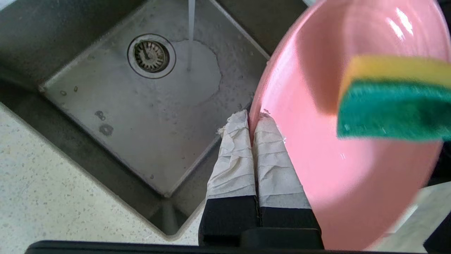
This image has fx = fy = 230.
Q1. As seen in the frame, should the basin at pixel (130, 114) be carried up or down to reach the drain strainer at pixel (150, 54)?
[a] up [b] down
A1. [a]

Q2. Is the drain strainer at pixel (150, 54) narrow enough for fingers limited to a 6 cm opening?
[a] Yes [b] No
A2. [b]

